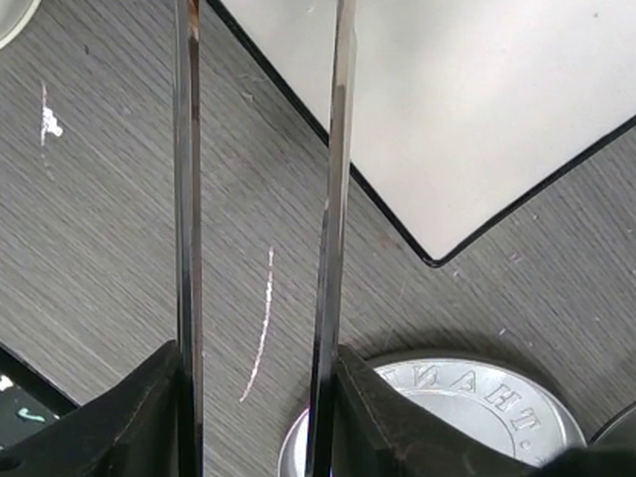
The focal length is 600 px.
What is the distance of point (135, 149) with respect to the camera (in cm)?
22.4

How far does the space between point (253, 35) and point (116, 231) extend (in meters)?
0.097

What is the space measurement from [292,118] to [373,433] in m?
0.152

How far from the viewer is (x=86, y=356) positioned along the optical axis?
0.864 feet

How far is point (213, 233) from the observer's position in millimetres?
238

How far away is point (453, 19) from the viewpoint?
0.194m

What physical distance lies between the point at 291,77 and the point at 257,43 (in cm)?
1.5

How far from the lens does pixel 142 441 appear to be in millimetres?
86

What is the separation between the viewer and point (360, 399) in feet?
0.332

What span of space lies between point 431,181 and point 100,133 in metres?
0.122

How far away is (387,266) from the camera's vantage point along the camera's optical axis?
243 mm

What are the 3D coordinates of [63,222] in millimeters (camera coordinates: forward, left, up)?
(237, 103, 7)

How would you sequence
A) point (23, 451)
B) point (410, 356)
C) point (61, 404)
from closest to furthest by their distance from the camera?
1. point (23, 451)
2. point (410, 356)
3. point (61, 404)

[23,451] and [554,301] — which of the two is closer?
[23,451]

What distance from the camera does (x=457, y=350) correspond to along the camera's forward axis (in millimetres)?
257

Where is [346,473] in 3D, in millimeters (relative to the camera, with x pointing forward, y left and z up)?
(101, -5, -40)

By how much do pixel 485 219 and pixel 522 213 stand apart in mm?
31

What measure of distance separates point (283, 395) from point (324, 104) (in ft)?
0.444

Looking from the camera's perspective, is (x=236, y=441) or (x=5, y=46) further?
(x=236, y=441)

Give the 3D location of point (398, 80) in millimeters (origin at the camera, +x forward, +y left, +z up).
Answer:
(199, -25, 50)

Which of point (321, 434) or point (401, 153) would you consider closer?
point (321, 434)

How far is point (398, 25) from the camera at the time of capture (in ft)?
0.638

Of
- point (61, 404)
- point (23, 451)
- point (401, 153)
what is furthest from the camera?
point (61, 404)
